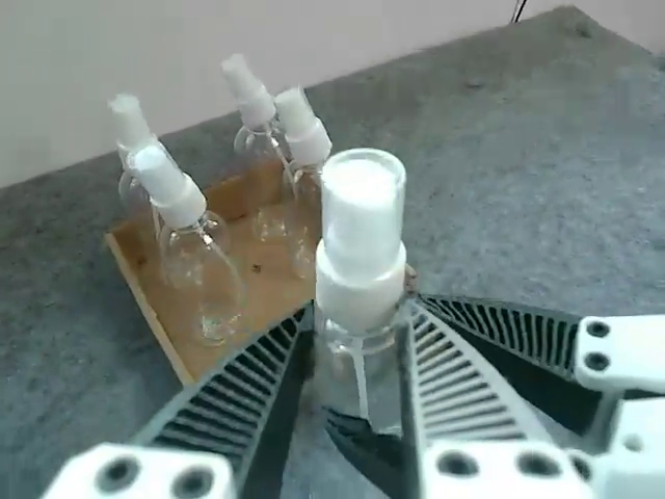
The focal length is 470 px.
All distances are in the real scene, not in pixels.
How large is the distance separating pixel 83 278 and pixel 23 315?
4.4cm

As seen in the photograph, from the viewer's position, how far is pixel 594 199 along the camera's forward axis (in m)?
0.399

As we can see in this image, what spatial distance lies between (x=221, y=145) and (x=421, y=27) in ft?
0.932

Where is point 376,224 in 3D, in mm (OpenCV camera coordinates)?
(10, -6, 106)

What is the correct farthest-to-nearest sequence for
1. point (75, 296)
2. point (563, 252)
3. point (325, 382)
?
point (563, 252) > point (75, 296) > point (325, 382)

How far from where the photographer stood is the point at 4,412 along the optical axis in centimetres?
27.9

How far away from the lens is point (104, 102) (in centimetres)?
41.0

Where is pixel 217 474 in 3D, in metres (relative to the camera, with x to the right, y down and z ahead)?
(-0.018, 0.035, 0.073)

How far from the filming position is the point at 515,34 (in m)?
0.598

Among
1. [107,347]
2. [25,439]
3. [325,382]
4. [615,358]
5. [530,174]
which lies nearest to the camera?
[615,358]

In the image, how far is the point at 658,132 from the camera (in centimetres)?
46.2

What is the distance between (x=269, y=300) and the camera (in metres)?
0.330

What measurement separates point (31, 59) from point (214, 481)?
15.83 inches

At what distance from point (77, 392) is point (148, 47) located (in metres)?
0.284

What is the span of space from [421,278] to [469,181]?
12.0 cm

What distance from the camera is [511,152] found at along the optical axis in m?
0.441

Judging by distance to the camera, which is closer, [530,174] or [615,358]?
[615,358]

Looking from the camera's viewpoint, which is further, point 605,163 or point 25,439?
point 605,163

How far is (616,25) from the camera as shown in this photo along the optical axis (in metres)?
0.733

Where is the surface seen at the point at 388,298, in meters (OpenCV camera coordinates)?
(0.014, 0.013, 0.120)

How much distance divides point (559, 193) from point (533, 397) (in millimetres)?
317

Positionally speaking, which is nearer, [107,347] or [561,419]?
[561,419]

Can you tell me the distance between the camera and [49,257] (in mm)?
355
